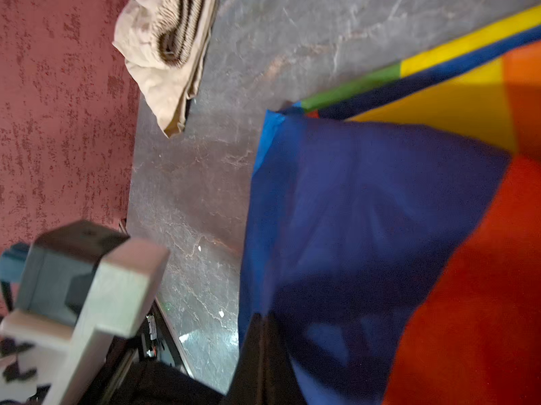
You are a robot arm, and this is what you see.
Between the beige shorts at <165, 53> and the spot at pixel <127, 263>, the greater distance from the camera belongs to the beige shorts at <165, 53>.
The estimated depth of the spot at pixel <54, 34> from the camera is 15 inches.
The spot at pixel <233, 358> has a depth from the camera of 10 inches.
